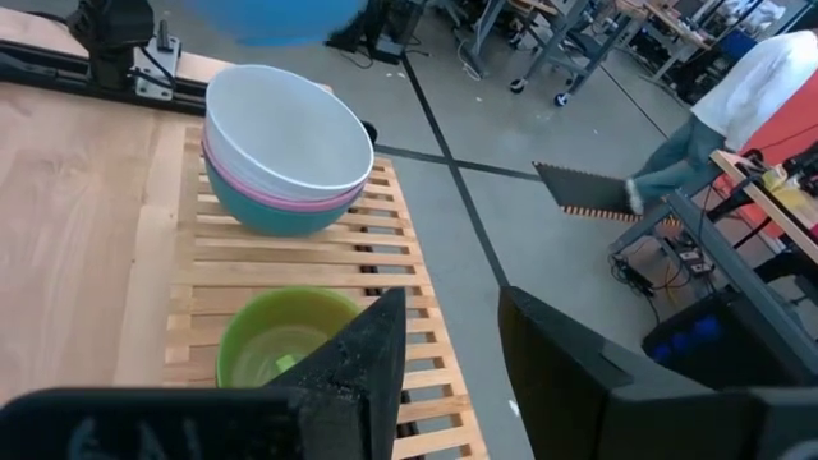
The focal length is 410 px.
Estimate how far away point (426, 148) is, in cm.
259.2
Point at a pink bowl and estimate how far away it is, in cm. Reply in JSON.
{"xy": [302, 206], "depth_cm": 33.8}
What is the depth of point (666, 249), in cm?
254.1
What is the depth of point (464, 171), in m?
2.60
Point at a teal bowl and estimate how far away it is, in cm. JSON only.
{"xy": [271, 221], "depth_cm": 35.3}
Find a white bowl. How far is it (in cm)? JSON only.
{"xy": [288, 139], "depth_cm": 42.0}
